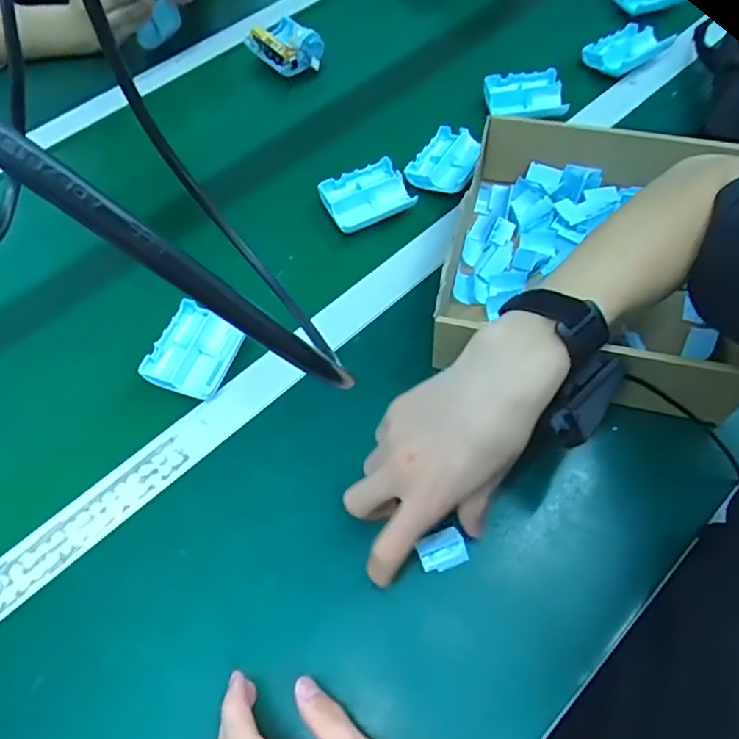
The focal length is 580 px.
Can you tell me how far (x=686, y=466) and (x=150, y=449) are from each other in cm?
41.1

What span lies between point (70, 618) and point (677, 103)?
2.490 feet

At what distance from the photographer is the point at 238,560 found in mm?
439

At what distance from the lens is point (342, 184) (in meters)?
0.58

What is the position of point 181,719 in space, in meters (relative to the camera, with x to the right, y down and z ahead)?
(-0.123, 0.228, 0.378)

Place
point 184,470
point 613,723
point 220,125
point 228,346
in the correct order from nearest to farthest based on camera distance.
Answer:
point 613,723 → point 184,470 → point 228,346 → point 220,125

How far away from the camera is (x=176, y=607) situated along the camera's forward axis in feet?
1.37

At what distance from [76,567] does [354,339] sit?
0.27 m

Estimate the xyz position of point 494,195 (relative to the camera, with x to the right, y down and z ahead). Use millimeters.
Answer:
(119, -166, 552)

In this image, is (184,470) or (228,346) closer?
(184,470)

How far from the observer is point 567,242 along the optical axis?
52.9cm

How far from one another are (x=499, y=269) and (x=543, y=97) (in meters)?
0.23

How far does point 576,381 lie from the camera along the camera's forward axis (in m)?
0.36

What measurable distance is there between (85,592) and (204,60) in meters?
0.66

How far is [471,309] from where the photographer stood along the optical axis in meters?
0.51

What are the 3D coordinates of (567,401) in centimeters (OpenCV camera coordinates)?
(12.4, 2.0, 36.4)

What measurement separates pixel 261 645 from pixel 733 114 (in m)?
0.65

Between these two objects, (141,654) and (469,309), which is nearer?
(141,654)

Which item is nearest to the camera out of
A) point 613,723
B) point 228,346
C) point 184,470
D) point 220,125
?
point 613,723

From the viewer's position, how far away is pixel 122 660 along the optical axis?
391 mm

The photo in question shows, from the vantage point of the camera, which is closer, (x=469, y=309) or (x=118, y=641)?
(x=118, y=641)

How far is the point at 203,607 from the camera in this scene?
0.42 meters

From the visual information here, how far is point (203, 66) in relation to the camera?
76.7 centimetres
